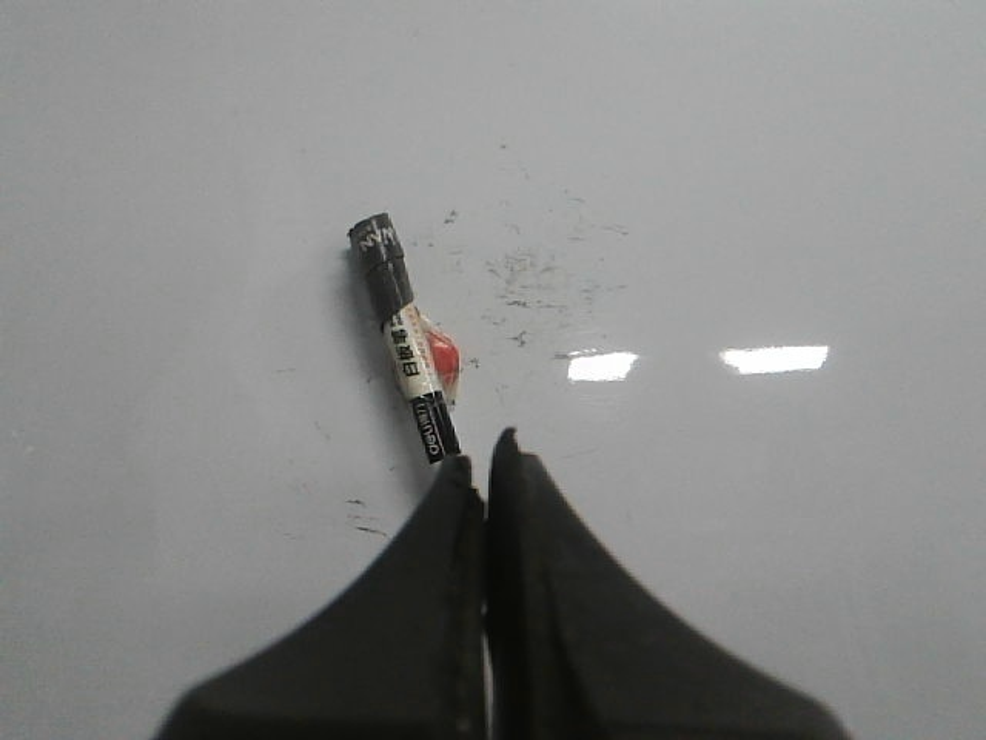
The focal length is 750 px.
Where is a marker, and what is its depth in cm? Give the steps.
Location: (375, 239)
Edges: (387, 344), (426, 331)
Size in the image = √((426 − 387)² + (344 − 331)²) = 41 px
Physical size ≈ 1.7 cm
Depth = focal length × physical size ÷ size in the image = 750 × 1.7 ÷ 41 = 31.1 cm
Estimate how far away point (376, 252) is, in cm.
31.8
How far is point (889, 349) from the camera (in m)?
0.341
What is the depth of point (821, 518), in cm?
33.7
